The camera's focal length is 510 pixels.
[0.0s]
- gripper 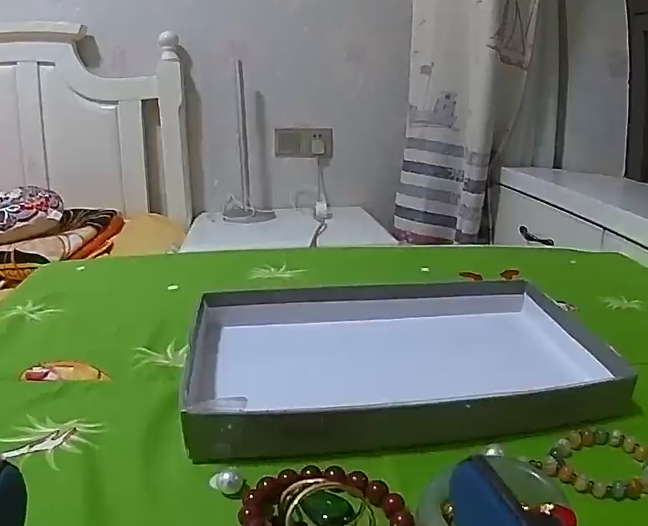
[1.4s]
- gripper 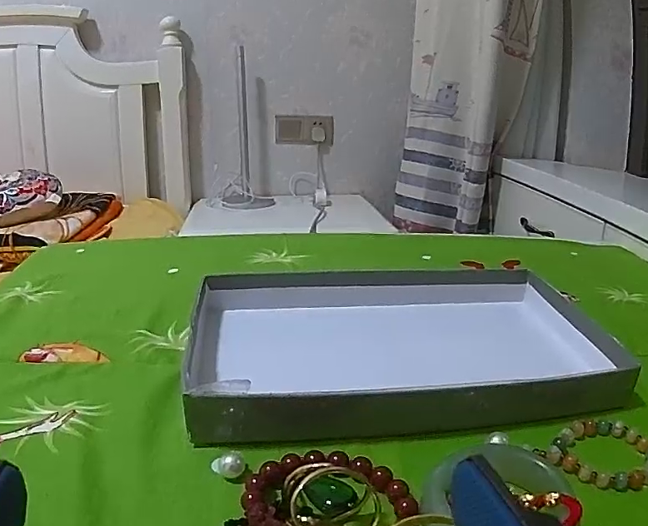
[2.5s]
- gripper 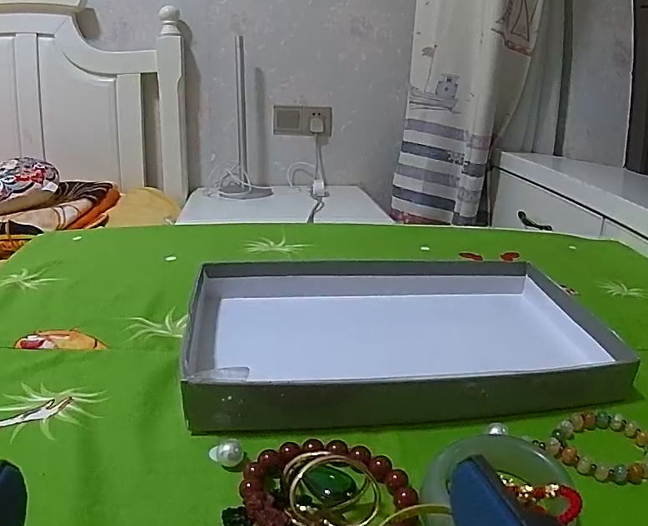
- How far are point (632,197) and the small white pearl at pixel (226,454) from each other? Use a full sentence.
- The real-world distance between point (632,197) and the small white pearl at pixel (226,454) is approximately 0.746 m.
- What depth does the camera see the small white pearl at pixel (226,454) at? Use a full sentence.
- From where the picture was taken, the small white pearl at pixel (226,454) is about 0.236 m away.
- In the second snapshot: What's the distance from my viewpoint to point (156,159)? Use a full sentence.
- Seen from the camera, point (156,159) lies at a depth of 1.494 m.
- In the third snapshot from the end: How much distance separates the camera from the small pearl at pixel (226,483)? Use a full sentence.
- Measured from the camera, the small pearl at pixel (226,483) is 0.237 m away.
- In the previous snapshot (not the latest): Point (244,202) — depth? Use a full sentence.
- Seen from the camera, point (244,202) lies at a depth of 1.481 m.
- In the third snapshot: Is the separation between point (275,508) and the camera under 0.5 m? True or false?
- True.
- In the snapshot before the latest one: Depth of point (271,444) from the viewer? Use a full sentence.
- The camera sees point (271,444) at a depth of 0.266 m.
